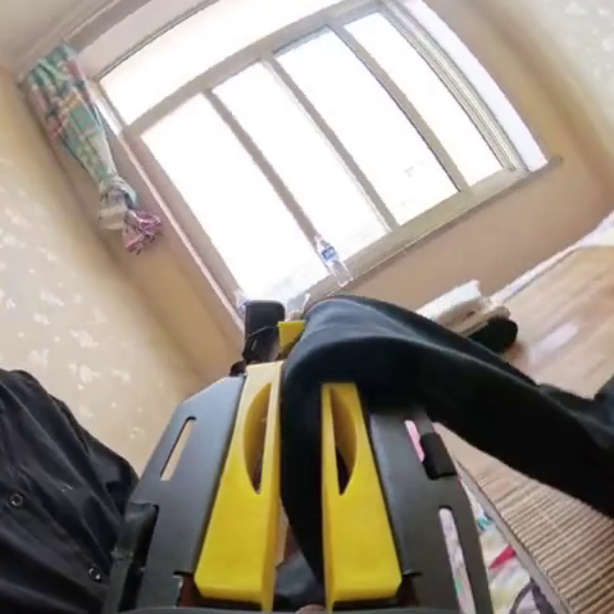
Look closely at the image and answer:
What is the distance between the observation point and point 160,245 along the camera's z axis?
2048 mm

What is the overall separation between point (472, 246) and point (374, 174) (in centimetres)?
73.5

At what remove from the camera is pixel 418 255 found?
6.619 ft

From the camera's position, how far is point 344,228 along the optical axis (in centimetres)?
220.2

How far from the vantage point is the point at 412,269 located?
2.018 metres

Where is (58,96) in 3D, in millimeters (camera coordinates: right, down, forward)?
(-1439, -1341, 1682)

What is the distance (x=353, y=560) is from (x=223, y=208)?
2.296 meters

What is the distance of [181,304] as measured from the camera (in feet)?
6.789

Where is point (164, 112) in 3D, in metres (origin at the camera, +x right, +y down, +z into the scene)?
(-0.908, -1.326, 2.133)

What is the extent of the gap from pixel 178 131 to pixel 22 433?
2264 mm

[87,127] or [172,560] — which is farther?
[87,127]

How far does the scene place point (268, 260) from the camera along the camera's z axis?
2195 mm

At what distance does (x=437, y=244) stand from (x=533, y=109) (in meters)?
1.171

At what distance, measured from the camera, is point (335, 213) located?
2.204 m

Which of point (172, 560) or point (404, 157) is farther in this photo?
point (404, 157)

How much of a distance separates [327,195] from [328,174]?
0.134 m

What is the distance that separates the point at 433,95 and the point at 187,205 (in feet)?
5.808

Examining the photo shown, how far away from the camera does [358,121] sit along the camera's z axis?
2.192 meters

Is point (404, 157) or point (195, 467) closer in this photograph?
point (195, 467)

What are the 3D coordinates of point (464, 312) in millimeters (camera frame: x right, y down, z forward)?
(520, 4, 1132)

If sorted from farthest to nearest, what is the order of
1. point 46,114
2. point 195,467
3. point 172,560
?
point 46,114, point 195,467, point 172,560

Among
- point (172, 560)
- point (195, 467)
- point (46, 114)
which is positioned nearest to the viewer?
point (172, 560)

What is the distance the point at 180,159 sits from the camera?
2164 millimetres
